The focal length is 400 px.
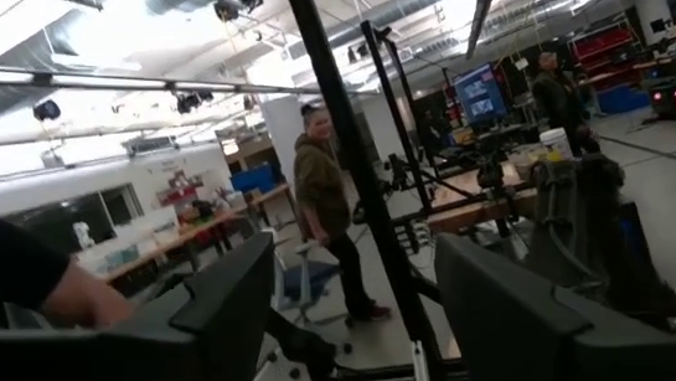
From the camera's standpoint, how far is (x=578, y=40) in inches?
197.39

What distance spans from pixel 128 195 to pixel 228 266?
506.1 centimetres

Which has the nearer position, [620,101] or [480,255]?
[480,255]

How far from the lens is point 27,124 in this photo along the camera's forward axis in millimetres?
4021

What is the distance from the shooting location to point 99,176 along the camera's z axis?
4.409m

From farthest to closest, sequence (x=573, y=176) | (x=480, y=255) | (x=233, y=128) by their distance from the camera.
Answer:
(x=233, y=128) > (x=573, y=176) > (x=480, y=255)

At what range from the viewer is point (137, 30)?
281.2cm

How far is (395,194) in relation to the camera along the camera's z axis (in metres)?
2.489

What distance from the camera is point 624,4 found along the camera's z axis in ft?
15.948

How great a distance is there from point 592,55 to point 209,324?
6094 millimetres

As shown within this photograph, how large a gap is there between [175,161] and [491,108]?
3.667m

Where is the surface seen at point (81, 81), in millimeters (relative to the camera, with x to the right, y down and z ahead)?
(-1786, -758, 2700)

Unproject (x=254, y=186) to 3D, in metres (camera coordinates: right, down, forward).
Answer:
(-1.070, -0.048, 5.135)

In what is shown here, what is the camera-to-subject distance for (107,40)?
283.0 cm

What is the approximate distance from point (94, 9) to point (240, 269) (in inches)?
115.41

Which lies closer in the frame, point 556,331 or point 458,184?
point 556,331

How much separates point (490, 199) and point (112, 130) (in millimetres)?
4235

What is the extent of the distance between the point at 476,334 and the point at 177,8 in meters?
3.104

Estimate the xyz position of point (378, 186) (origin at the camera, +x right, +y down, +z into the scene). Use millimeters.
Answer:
(73, -7, 737)

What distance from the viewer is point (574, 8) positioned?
4.973 metres

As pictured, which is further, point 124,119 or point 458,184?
point 124,119

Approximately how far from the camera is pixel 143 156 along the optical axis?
470.3 centimetres

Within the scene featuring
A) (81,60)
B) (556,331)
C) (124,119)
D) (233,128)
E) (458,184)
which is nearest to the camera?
(556,331)
